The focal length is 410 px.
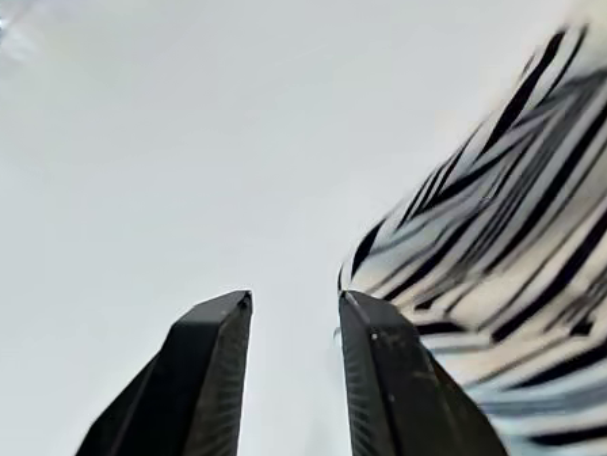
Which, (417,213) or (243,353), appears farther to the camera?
(417,213)

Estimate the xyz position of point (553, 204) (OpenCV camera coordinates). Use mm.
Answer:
(84, -8, 139)

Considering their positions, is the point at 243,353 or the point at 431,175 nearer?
the point at 243,353

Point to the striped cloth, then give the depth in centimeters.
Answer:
(575, 263), 12.5 centimeters

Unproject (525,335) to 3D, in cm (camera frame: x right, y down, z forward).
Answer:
(6.6, 3.2, 11.8)

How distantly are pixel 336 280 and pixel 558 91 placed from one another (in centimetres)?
11.0

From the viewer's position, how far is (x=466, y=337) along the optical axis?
12.4cm

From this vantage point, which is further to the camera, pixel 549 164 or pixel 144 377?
pixel 549 164

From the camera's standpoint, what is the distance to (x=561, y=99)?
160 millimetres

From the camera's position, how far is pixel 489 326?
0.124m

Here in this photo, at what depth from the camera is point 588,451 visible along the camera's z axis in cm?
9.6

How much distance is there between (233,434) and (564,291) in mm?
105

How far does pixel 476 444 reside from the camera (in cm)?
5.4

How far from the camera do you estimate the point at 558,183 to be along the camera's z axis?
14.3cm

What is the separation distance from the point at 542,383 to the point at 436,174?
3.35 inches

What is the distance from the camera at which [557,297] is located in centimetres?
12.1

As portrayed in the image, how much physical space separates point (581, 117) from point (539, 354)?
9.1 cm

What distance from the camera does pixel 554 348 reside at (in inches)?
4.42
